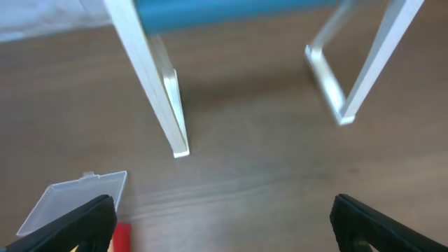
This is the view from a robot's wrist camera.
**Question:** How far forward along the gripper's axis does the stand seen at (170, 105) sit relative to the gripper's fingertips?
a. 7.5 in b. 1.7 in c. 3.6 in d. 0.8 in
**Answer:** a

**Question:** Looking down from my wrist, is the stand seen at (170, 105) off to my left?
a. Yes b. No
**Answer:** a

